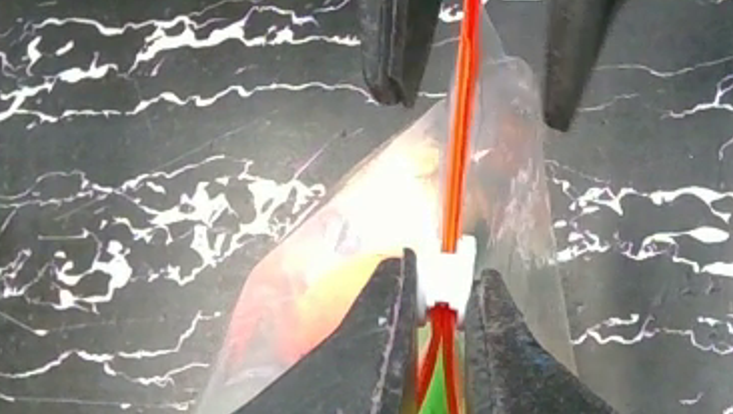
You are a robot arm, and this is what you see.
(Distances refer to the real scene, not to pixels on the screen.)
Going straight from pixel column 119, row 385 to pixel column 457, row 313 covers 0.315 metres.
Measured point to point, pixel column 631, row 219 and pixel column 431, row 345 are 0.256 metres apart.
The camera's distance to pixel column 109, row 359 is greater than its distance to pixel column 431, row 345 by 0.290 metres.
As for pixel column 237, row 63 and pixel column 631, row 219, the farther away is pixel column 237, row 63.
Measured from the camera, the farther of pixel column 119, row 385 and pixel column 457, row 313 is pixel column 119, row 385.
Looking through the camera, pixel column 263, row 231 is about 0.420 metres away.
